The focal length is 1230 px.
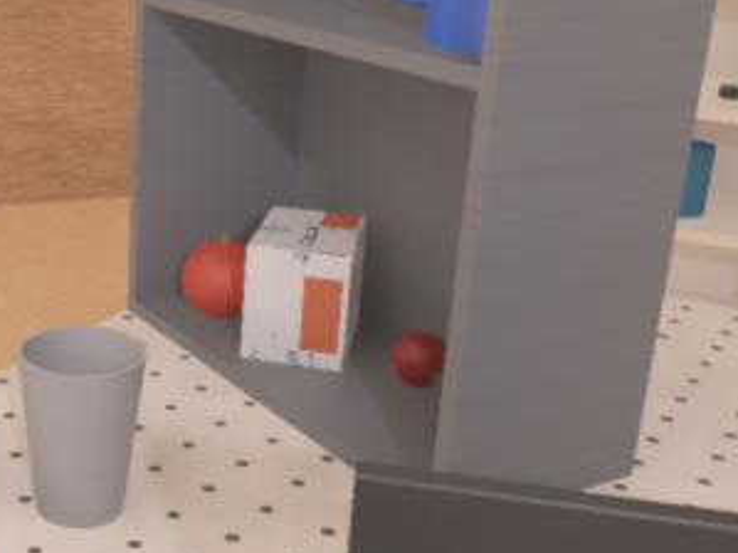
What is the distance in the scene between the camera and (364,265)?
1.093 meters

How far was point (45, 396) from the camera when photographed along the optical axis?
0.706 metres

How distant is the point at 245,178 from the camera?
1115mm

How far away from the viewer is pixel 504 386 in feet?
2.595

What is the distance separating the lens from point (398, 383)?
0.972 metres

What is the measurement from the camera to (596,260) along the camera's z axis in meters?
0.805

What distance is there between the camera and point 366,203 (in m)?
1.078

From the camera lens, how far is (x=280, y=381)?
95.2 cm
